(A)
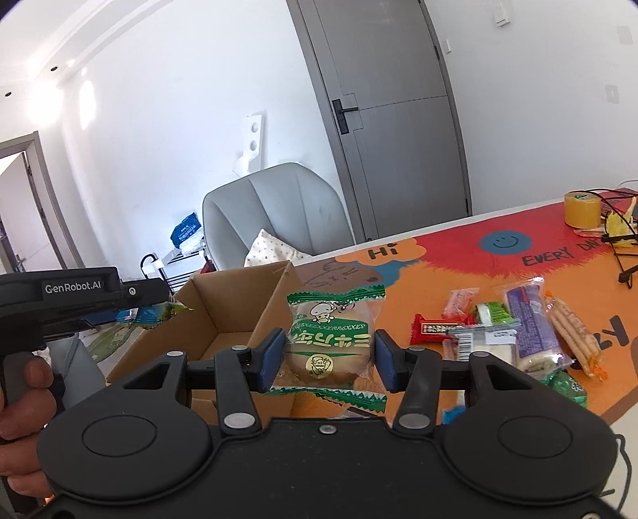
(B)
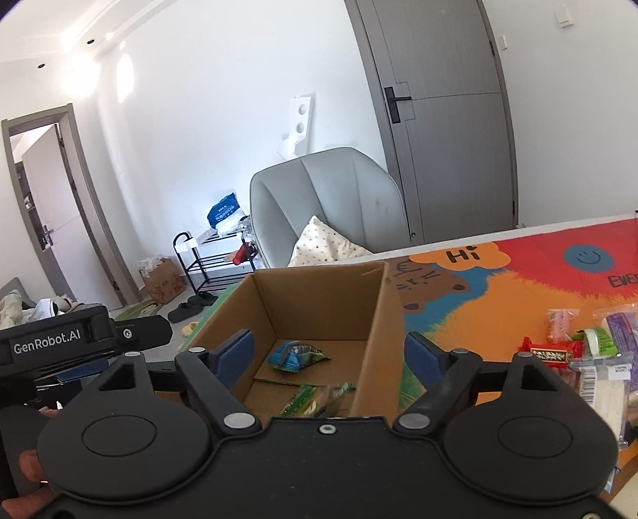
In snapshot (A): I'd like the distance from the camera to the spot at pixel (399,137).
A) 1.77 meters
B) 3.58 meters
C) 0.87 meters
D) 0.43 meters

A

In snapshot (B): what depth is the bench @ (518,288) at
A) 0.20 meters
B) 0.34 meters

B

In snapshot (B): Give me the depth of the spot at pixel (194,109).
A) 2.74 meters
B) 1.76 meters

B

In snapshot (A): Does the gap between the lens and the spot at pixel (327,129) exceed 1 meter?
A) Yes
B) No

A

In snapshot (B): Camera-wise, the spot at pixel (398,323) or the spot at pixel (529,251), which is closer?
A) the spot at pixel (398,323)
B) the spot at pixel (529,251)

A

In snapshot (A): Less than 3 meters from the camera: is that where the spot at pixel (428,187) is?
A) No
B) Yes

B

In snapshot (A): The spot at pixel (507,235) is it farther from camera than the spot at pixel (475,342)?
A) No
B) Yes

B

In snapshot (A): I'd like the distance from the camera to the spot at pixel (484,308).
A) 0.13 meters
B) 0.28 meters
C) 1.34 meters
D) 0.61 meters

B

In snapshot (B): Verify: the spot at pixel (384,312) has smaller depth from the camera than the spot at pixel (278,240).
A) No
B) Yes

B

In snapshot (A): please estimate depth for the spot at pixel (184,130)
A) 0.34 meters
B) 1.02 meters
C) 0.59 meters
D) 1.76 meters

D

